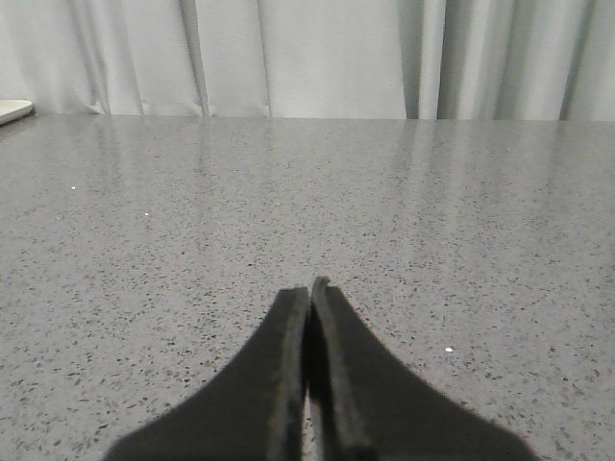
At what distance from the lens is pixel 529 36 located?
0.653 meters

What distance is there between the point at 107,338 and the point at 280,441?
0.204 metres

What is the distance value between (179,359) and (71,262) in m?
0.128

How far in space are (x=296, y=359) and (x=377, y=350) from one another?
0.049 ft

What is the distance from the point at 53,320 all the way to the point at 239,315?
0.097 metres

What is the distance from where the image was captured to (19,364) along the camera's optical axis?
0.219m

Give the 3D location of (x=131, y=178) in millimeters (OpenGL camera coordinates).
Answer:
(-168, 29, -448)

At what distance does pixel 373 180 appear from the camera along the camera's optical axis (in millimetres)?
445

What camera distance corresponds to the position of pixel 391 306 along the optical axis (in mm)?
261

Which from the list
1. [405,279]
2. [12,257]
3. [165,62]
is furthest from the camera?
[165,62]

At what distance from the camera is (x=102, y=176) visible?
453 mm

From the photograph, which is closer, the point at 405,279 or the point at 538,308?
the point at 538,308

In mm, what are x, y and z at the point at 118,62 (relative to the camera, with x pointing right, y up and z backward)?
(-261, 202, -654)

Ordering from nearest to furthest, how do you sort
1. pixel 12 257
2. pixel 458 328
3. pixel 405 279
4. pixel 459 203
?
pixel 458 328
pixel 405 279
pixel 12 257
pixel 459 203

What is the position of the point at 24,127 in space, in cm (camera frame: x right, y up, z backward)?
(-36.9, 10.7, -61.8)

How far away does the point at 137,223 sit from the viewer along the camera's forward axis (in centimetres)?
35.8

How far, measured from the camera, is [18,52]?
0.654 metres

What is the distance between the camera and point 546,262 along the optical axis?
1.006 ft

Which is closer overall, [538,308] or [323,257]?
[538,308]

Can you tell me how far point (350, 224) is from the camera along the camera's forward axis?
35.8 centimetres

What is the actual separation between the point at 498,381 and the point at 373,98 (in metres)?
0.506

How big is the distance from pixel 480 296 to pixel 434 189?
166mm

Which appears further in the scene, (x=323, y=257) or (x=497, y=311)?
(x=323, y=257)
